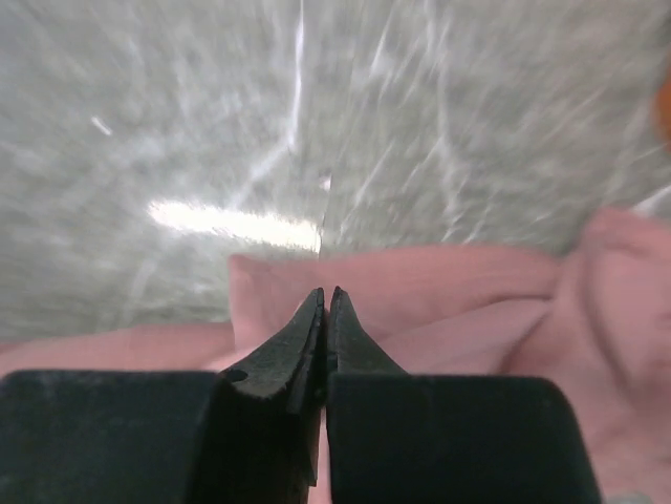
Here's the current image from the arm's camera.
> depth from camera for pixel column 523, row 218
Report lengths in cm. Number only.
29.9
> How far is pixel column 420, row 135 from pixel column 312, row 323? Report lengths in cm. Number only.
23.0
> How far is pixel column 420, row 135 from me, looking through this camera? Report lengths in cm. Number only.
30.4
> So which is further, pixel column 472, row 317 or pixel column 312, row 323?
pixel column 472, row 317
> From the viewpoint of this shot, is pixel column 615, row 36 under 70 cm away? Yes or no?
Yes.
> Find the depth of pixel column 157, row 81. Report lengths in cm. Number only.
31.0
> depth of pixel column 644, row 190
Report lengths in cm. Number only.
29.8
